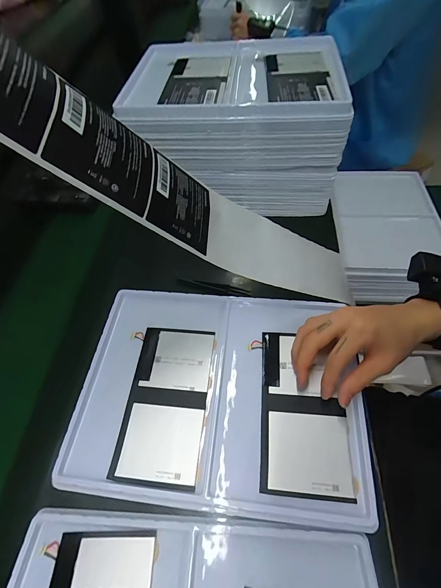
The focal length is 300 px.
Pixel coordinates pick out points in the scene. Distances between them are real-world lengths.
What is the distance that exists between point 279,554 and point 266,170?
465 mm

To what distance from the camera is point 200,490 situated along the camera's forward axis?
0.985ft

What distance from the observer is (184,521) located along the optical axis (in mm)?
293

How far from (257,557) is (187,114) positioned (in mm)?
501

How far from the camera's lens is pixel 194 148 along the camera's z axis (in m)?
0.445

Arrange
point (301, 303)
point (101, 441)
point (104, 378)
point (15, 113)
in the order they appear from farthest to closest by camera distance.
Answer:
1. point (301, 303)
2. point (104, 378)
3. point (101, 441)
4. point (15, 113)

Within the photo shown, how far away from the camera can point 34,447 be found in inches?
18.28

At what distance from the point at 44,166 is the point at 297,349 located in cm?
29.3

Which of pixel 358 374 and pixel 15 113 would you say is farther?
pixel 358 374

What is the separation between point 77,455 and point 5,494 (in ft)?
0.704

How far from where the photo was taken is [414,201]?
70.1 centimetres

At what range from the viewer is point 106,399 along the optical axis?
354mm

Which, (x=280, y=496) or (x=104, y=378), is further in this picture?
(x=104, y=378)

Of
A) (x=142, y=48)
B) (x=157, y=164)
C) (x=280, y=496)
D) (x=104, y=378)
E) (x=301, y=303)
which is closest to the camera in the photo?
(x=157, y=164)

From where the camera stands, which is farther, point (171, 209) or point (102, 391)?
point (102, 391)

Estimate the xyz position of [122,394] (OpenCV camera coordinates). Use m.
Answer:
(-0.116, 0.118, 0.357)

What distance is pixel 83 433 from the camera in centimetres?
33.4

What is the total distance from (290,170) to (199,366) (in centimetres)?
31.8

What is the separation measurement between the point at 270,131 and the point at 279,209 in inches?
5.32

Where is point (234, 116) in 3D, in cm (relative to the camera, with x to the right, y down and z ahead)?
(1.9, -23.5, 40.4)

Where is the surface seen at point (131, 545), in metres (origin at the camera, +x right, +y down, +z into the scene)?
(-0.083, 0.237, 0.286)

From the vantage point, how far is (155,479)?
30.9cm

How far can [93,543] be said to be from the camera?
0.949 feet
